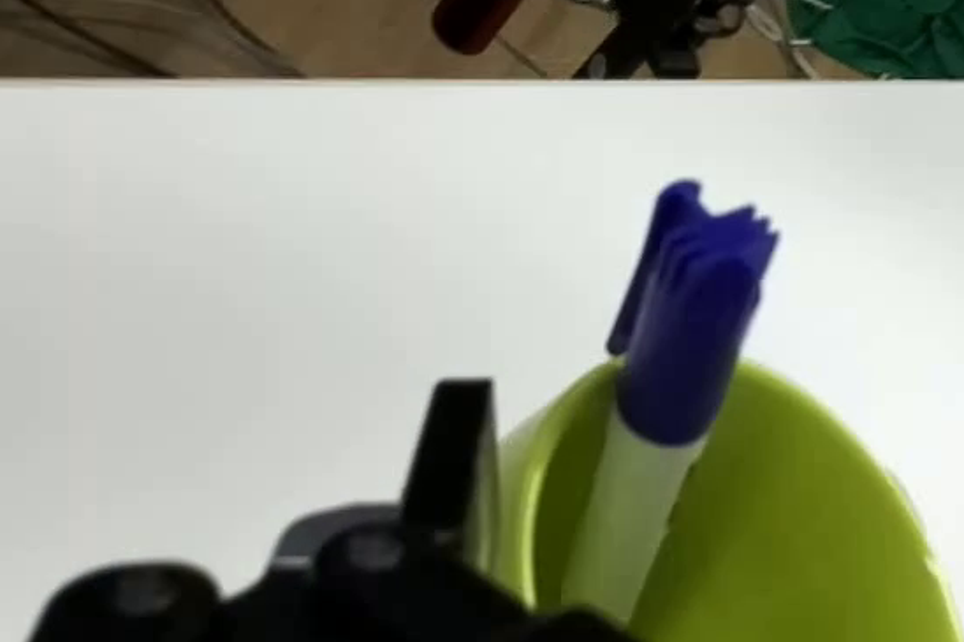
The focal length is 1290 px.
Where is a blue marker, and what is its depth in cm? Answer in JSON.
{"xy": [693, 294], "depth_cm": 17.0}
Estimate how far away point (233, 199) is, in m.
0.286
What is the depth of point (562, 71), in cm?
157.9
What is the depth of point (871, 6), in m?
2.125
